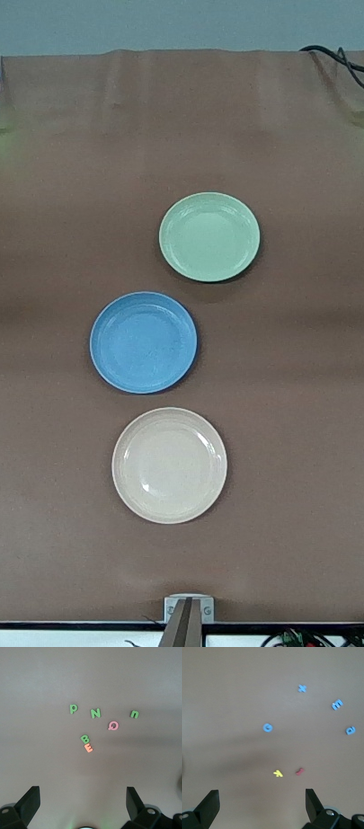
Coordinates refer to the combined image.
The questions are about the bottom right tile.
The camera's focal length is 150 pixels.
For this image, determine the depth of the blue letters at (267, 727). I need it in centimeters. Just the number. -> 56.6
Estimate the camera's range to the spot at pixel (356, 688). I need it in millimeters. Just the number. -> 537
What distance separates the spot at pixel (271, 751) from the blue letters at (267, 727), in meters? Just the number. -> 0.094
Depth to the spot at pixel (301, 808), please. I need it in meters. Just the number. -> 0.620
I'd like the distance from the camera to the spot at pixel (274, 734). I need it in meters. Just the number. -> 0.571
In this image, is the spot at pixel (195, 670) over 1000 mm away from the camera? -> no
